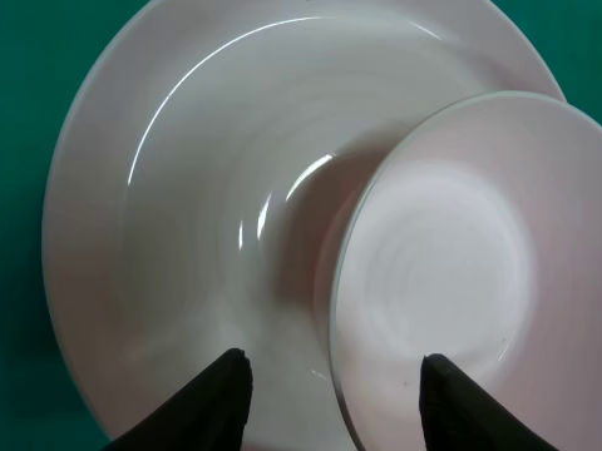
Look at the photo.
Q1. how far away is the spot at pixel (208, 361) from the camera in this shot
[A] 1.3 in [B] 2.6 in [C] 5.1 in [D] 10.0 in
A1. C

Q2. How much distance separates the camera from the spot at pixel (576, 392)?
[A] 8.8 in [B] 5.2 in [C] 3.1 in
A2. B

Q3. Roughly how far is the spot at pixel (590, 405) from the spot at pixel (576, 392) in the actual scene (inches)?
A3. 0.2 in

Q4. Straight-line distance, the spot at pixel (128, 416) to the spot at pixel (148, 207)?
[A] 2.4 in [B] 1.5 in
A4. A

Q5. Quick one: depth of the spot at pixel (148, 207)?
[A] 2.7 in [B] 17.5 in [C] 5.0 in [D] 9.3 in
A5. C

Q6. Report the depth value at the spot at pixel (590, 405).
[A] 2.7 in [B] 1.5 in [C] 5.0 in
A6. C

